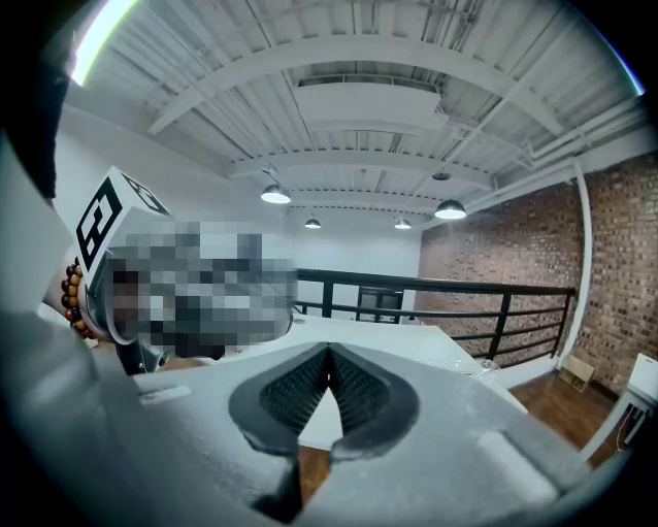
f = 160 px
1. please estimate depth for the surface at 405,193
(Unit: feet) Digits only.
13.0
2. please estimate depth for the surface at 457,234
(Unit: feet) Digits only.
11.7
3. please estimate depth for the surface at 295,163
(Unit: feet) Digits only.
8.5
4. please estimate depth for the surface at 316,246
(Unit: feet) Digits only.
19.9
5. please estimate depth for the surface at 376,200
(Unit: feet) Digits only.
14.1
6. please estimate depth for the surface at 421,174
(Unit: feet) Digits only.
9.3
7. What's the 3D distance the surface at 316,246 to the surface at 421,174? (Unit: feet) Digits only.
14.1
8. Depth to the surface at 292,213, please. (Unit: feet) Digits only.
20.0
